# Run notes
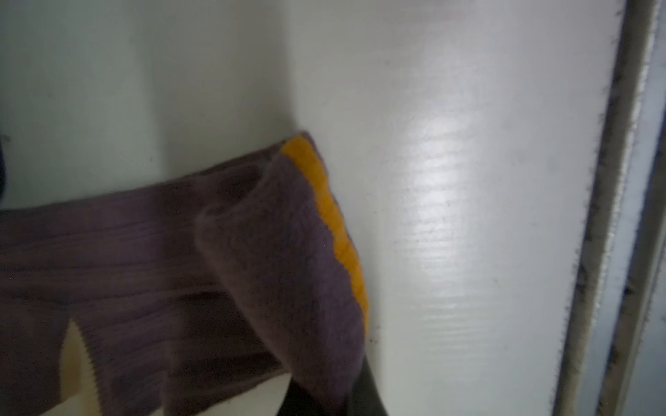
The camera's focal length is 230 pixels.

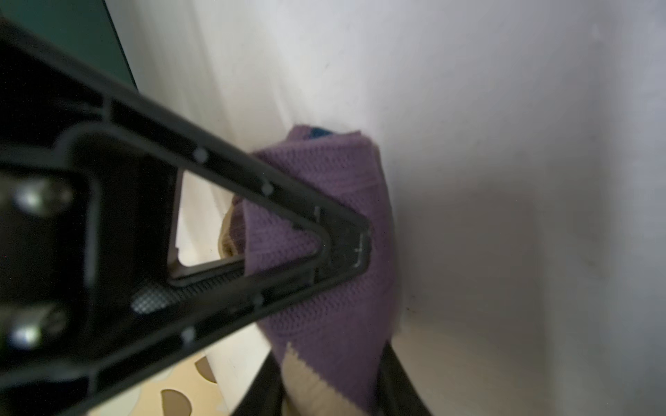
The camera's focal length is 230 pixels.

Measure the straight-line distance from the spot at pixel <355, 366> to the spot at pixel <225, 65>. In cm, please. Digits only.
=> 14.3
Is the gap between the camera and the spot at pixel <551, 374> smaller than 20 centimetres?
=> Yes
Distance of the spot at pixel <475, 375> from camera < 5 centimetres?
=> No
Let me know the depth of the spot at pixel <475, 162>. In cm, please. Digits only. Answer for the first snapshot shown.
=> 8.2
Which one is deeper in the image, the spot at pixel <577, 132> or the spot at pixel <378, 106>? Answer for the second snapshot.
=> spot at pixel <378, 106>
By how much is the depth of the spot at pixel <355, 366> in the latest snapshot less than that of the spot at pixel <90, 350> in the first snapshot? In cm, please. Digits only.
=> 3.4
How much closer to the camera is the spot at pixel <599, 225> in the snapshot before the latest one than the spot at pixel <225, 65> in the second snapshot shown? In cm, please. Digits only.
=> 4.0
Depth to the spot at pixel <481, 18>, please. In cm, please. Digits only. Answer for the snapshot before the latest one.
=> 7.3
